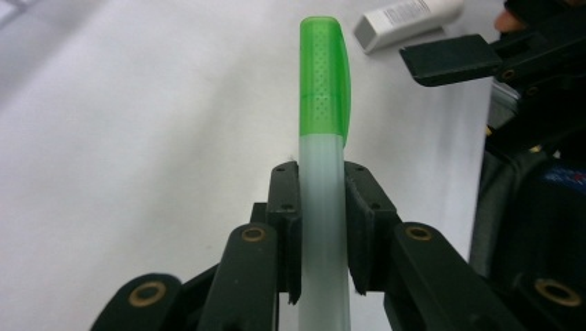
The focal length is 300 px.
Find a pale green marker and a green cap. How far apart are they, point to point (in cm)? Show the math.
Pale green marker: pixel (324, 306), depth: about 8.1 cm
Green cap: pixel (324, 82), depth: about 10.4 cm
Offset in the image plane: about 6.8 cm
Depth offset = 10.4 - 8.1 = 2.3 cm
Total distance = sqrt(offset in the image plane^2 + depth offset^2) = sqrt(6.8^2 + 2.3^2) = 7.2 cm
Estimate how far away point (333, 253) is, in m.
0.084
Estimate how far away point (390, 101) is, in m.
0.203
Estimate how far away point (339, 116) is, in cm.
9.9
